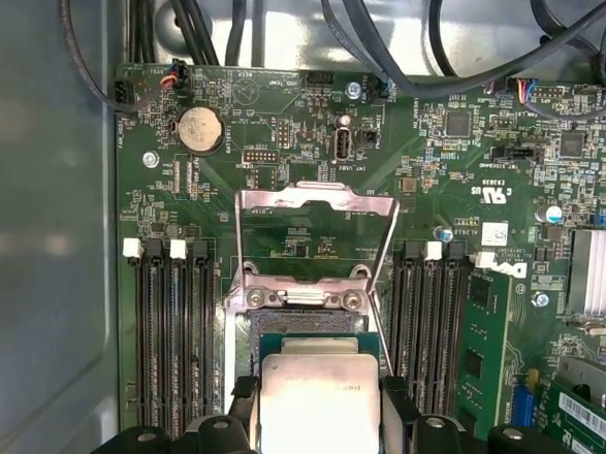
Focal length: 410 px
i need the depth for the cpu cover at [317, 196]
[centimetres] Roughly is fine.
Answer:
15 centimetres
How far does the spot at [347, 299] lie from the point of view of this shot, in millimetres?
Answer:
196 millimetres
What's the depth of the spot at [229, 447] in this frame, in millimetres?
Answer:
95 millimetres
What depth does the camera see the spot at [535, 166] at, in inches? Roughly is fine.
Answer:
8 inches
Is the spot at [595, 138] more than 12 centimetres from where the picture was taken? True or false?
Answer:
True
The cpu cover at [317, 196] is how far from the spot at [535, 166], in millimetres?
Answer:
123 millimetres
